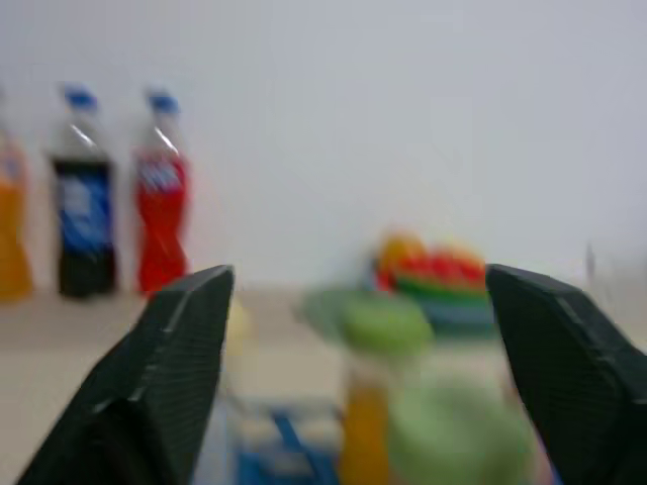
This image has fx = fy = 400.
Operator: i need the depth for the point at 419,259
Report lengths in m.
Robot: I'd estimate 0.52 metres.
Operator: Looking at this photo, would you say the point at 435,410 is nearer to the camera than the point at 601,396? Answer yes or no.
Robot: no
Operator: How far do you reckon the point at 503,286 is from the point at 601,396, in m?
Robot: It comes to 0.04 metres.
